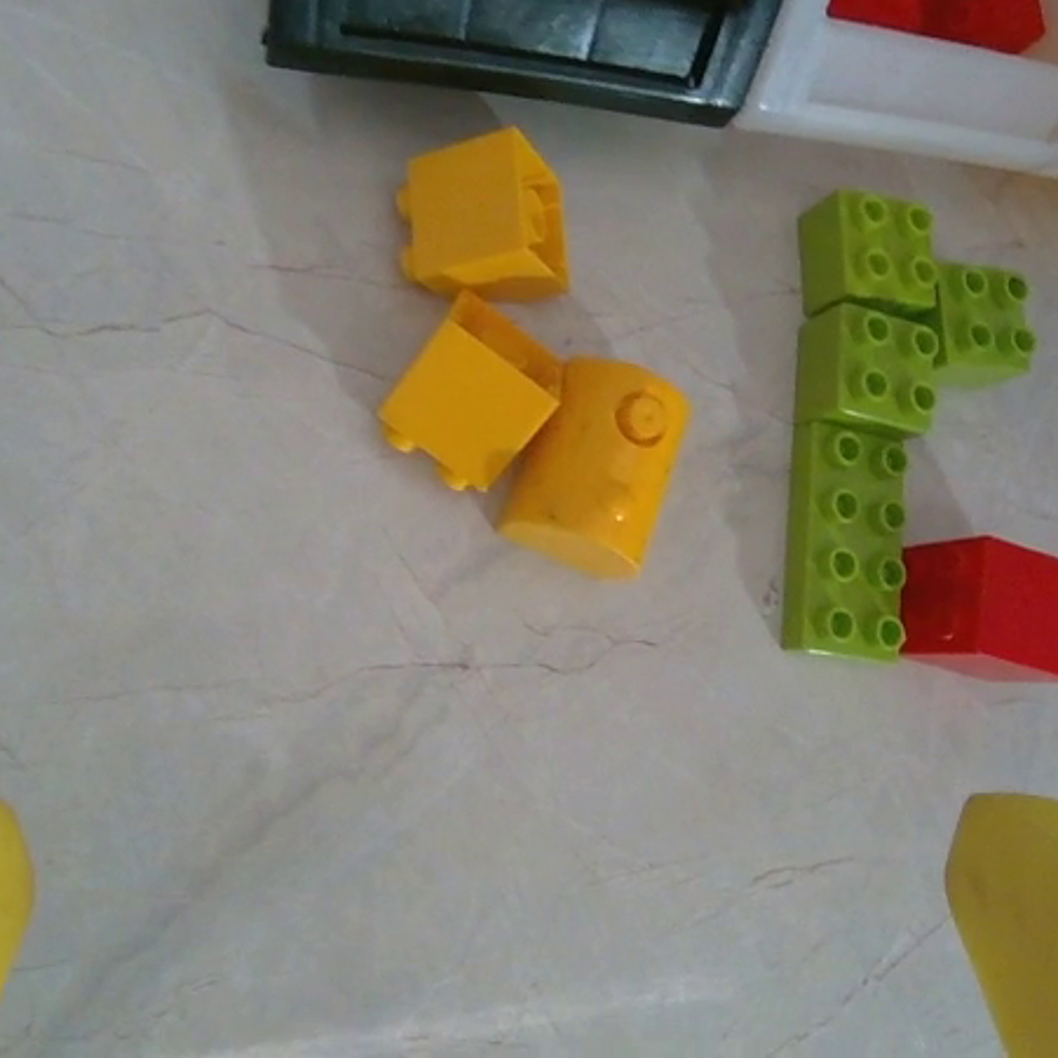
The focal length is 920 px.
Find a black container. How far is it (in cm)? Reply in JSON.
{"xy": [662, 31], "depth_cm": 22.0}
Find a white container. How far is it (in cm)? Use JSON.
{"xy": [845, 83], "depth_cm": 23.9}
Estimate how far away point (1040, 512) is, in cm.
28.8
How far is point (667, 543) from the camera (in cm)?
24.4
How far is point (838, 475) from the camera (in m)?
0.253
